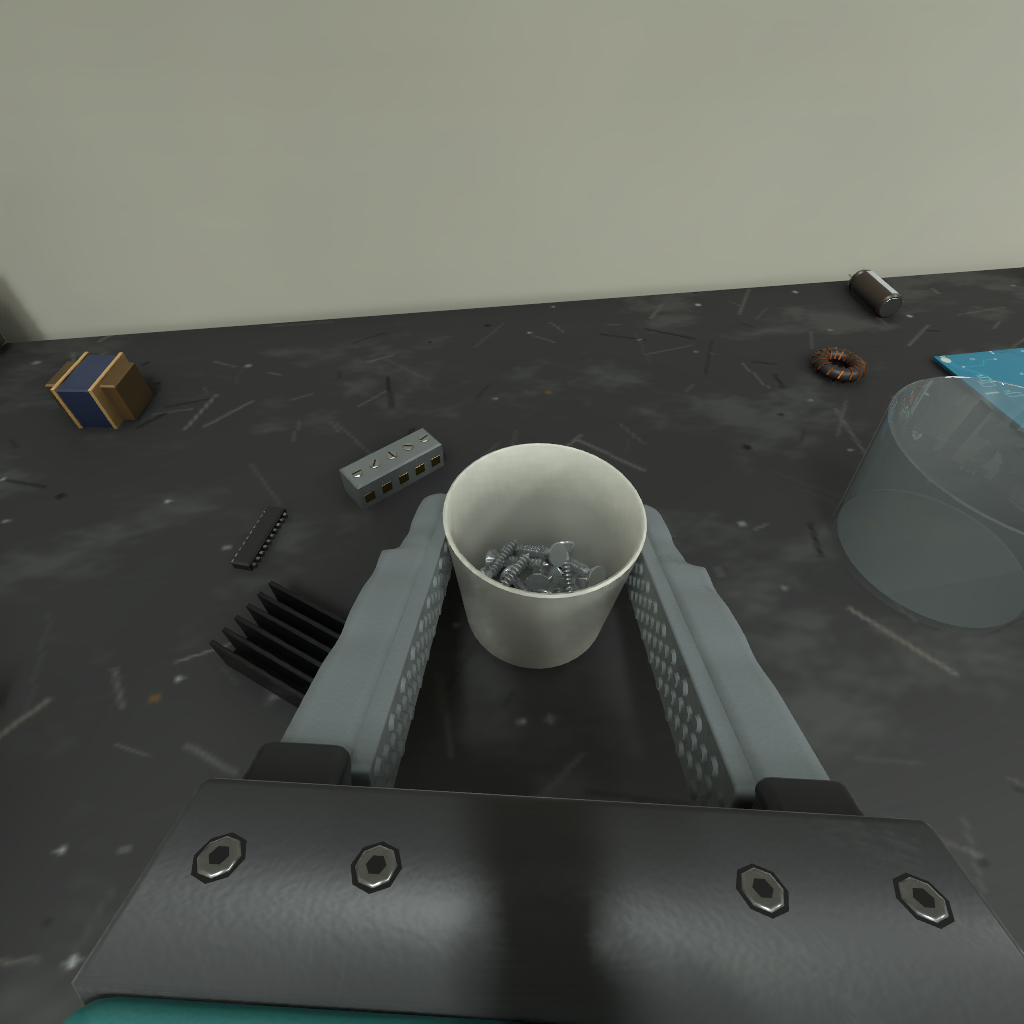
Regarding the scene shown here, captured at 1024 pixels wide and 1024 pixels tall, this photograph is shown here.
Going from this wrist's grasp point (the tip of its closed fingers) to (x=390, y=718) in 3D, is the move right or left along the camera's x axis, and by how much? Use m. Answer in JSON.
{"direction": "left", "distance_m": 0.028}

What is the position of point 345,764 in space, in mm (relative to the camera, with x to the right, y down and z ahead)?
(-22, 34, 72)

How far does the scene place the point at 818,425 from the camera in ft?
0.789

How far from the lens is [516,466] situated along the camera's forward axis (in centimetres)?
15.7

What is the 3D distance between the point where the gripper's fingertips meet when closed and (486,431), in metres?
0.077

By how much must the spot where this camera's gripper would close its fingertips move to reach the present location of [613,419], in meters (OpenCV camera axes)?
(0.037, -0.045, 0.072)

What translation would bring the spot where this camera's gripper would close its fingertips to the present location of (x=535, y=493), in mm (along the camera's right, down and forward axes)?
(-1, -9, -2)

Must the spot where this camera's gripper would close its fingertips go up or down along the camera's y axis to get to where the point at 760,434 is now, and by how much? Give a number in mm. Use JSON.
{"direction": "up", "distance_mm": 38}

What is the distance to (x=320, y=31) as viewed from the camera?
8.67 inches

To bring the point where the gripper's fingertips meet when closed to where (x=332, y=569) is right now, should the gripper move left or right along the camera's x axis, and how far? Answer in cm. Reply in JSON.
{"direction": "left", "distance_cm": 7.0}

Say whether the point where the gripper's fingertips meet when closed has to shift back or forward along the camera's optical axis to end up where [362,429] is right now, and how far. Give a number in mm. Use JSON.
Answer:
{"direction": "forward", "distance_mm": 63}

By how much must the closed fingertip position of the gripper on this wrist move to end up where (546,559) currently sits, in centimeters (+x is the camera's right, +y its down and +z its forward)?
(0.3, 1.2, 1.2)

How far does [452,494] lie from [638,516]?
4.9 centimetres

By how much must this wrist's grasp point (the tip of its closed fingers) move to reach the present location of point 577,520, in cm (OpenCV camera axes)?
(1.2, -0.1, 0.1)

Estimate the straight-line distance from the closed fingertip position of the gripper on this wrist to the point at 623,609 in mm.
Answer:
41

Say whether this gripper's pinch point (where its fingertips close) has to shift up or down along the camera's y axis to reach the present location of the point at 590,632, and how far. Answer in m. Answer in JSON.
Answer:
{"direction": "down", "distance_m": 0.029}

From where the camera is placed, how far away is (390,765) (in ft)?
0.274

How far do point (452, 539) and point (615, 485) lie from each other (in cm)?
4.9

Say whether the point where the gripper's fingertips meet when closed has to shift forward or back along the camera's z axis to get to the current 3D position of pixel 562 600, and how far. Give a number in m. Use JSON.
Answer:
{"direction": "back", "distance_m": 0.047}

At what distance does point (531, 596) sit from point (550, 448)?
1.99 inches
